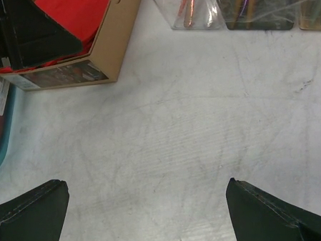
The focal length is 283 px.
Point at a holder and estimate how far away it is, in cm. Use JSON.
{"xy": [234, 8], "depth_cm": 29.8}
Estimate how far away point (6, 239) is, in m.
0.087
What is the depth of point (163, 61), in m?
0.368
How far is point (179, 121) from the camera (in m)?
0.322
